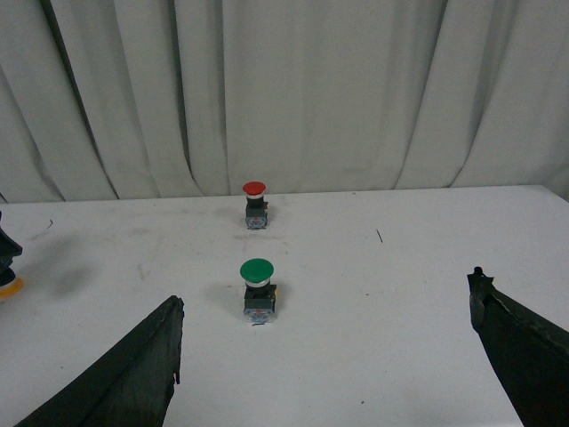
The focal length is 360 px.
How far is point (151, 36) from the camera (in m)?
0.530
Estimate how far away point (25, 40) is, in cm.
53.4
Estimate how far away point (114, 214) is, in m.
0.671
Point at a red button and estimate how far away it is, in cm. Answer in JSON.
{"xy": [255, 187], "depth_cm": 58.7}
